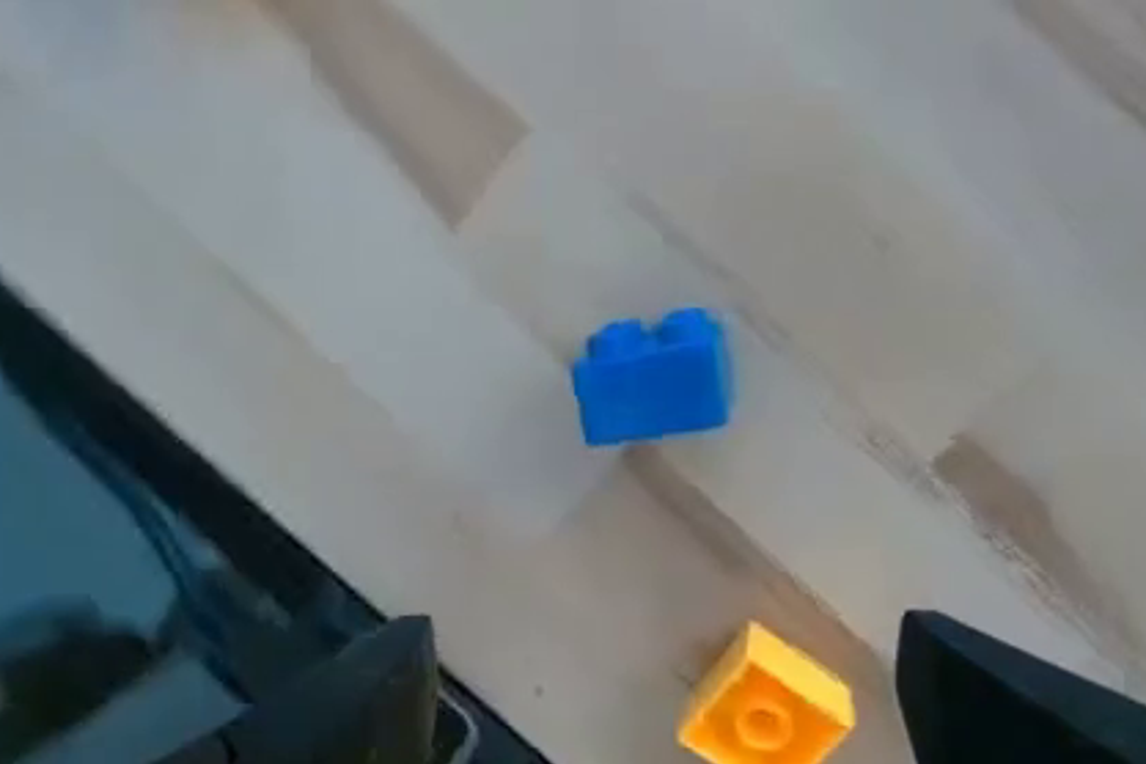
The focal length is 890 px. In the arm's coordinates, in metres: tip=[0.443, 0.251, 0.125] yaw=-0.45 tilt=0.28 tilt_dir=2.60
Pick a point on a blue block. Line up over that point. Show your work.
Blue block: at (658, 377)
Going straight down, the gripper lands at: (769, 417)
Offset right in the picture ≈ -0.022 m
Offset up in the picture ≈ 0.015 m
Picture right, in the arm's axes = (cos(yaw), sin(yaw)) = (cos(-0.45), sin(-0.45)) = (0.900, -0.435)
Picture up, in the arm's axes = (-sin(yaw), cos(yaw)) = (0.435, 0.900)
Move = offset right × picture right + offset up × picture up = -0.022 × (0.900, -0.435) + 0.015 × (0.435, 0.900) = (-0.013, 0.023) m
Goal = tip + move = (0.443, 0.251) + (-0.013, 0.023) = (0.430, 0.274) m
Length of the move = √((-0.013)² + 0.023²) = 0.026 m
Lined up already (within 0.02 m)? 0.026 ≥ 0.02, so no
